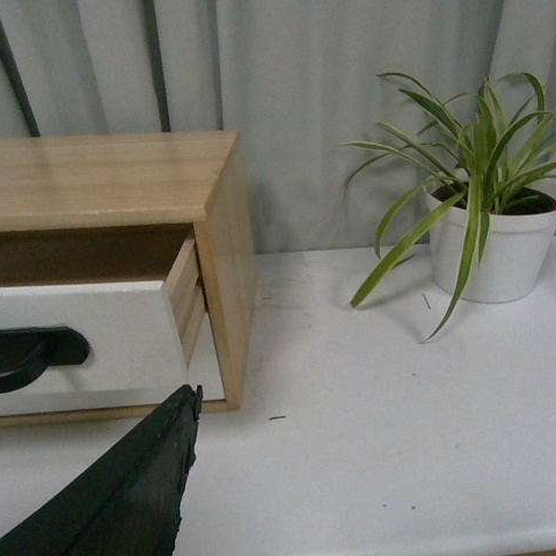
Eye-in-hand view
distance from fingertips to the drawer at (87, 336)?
24.2cm.
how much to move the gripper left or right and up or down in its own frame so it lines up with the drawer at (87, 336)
15.8cm to the left, 10.1cm down.
